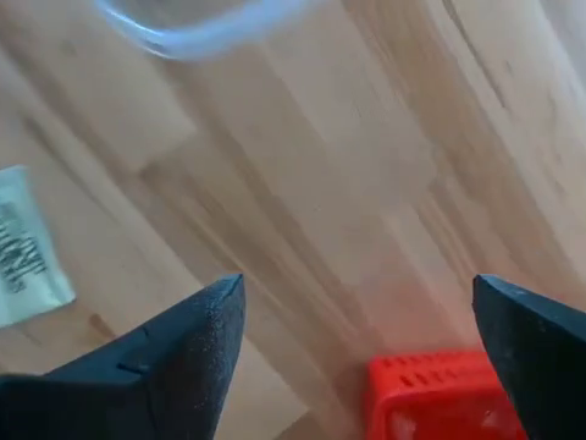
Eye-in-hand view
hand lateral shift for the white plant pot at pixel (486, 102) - white plant pot not visible
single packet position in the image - (4, 249)
